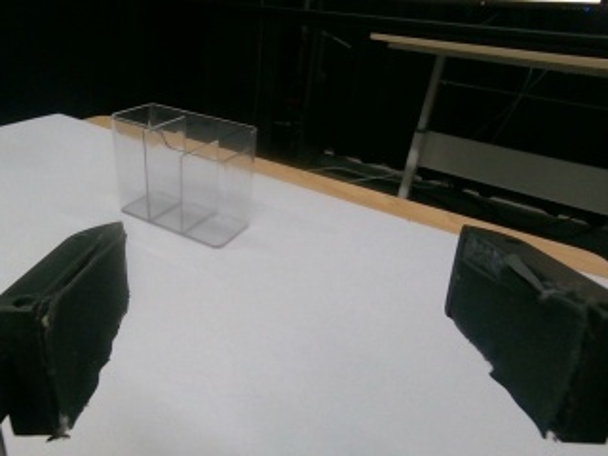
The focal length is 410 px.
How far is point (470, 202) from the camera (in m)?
1.920
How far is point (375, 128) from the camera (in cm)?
202.6
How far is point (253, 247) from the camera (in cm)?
38.5
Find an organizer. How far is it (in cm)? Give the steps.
Position in the image: (171, 175)
Endpoints: (176, 229), (185, 110)
Apparent size = sqrt((185 - 176)^2 + (229 - 110)^2) = 119 px
Real size: about 11.7 cm
Depth = focal length * real size / apparent size = 410 * 11.7 / 119 = 40.3 cm
